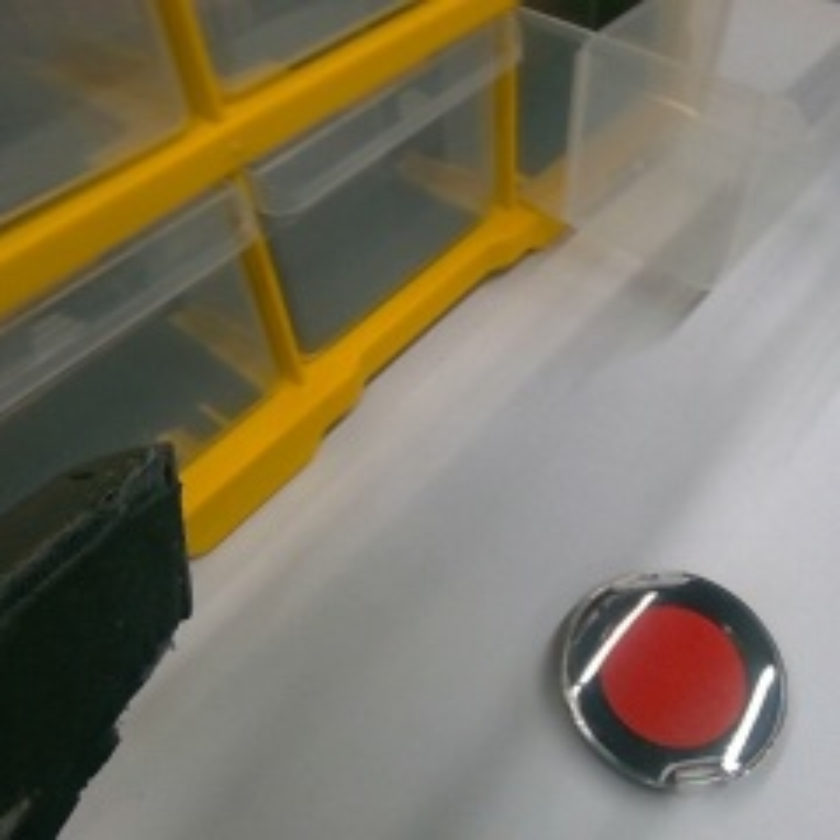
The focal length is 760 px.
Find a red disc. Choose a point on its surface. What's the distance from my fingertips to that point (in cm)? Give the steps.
Where the fingertips would meet: at (554, 470), depth ≈ 11.4 cm
Red disc: at (673, 673), depth ≈ 21.5 cm
Forward = object depth - fingertip depth = 21.5 - 11.4 = 10.1 cm
Right of the fingertips ≈ 4.2 cm
Down from the fingertips ≈ 6.4 cm
Total distance = sqrt(forward^2 + right^2 + down^2) = sqrt(10.1^2 + 4.2^2 + 6.4^2) = 12.7 cm
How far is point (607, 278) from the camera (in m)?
0.33
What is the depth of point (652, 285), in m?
0.33
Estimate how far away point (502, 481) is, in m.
0.27
